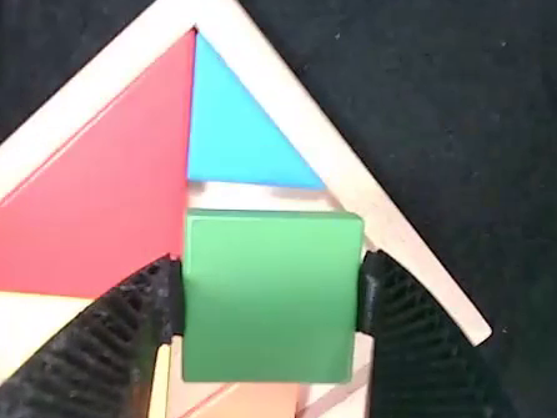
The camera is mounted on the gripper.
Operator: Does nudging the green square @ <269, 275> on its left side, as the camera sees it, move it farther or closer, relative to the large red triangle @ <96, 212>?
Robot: farther
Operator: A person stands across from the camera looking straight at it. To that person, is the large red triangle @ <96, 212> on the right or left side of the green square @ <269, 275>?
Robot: right
